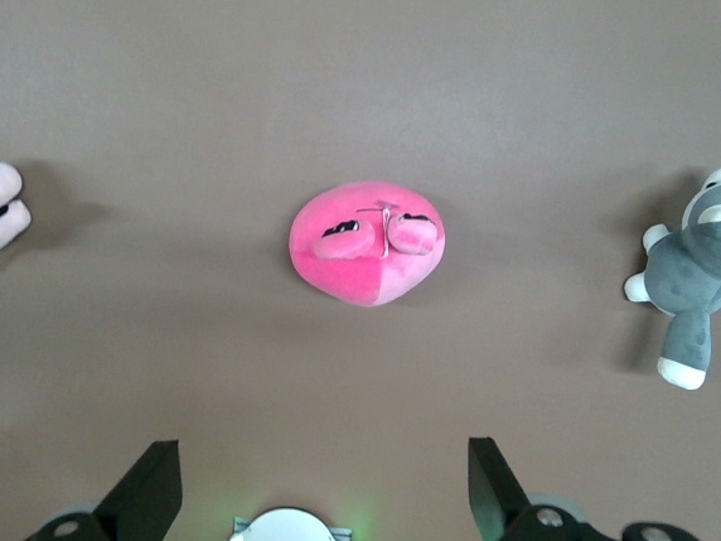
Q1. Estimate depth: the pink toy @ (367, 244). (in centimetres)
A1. About 49.5 centimetres

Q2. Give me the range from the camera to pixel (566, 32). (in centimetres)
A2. About 62.2 centimetres

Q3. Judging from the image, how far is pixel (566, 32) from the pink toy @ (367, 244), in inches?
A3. About 15.8 inches

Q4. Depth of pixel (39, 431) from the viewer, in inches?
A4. About 29.3 inches

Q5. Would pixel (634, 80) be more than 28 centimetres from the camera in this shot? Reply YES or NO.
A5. YES

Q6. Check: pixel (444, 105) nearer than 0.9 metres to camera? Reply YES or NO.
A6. YES

